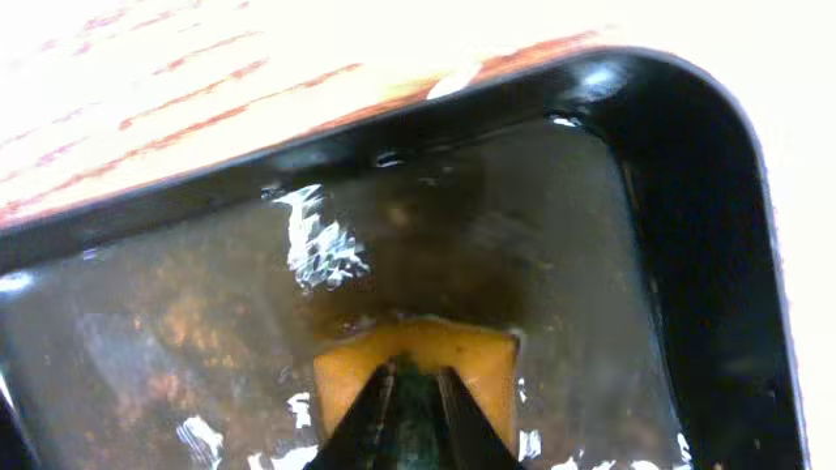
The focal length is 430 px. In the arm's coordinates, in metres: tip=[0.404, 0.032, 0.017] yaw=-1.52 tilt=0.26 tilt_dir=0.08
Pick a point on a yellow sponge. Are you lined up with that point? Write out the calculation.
Yellow sponge: pixel (412, 351)
Going straight down, the gripper lands at: (413, 388)
Gap right in the picture ~ -0.001 m
Gap up in the picture ~ 0.009 m
Picture right, in the arm's axes = (cos(yaw), sin(yaw)) = (cos(-1.52), sin(-1.52)) = (0.051, -0.999)
Picture up, in the arm's axes = (-sin(yaw), cos(yaw)) = (0.999, 0.051)
Move = gap right * picture right + gap up * picture up = -0.001 * (0.051, -0.999) + 0.009 * (0.999, 0.051) = (0.009, 0.001) m
Goal = tip + move = (0.404, 0.032) + (0.009, 0.001) = (0.413, 0.033) m
Length of the move = sqrt(0.009**2 + 0.001**2) = 0.009 m
Lined up (within 0.02 m)? 0.009 < 0.02, so yes
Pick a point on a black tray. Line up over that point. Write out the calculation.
Black tray: pixel (712, 261)
Going straight down, the gripper lands at: (413, 388)
Gap right in the picture ~ 0.060 m
Gap up in the picture ~ 0.031 m
Picture right, in the arm's axes = (cos(yaw), sin(yaw)) = (cos(-1.52), sin(-1.52)) = (0.051, -0.999)
Picture up, in the arm's axes = (-sin(yaw), cos(yaw)) = (0.999, 0.051)
Move = gap right * picture right + gap up * picture up = 0.060 * (0.051, -0.999) + 0.031 * (0.999, 0.051) = (0.034, -0.058) m
Goal = tip + move = (0.404, 0.032) + (0.034, -0.058) = (0.438, -0.026) m
Length of the move = sqrt(0.034**2 + (-0.058)**2) = 0.067 m
Lined up before moving (within 0.02 m)? 0.067 >= 0.02, so no
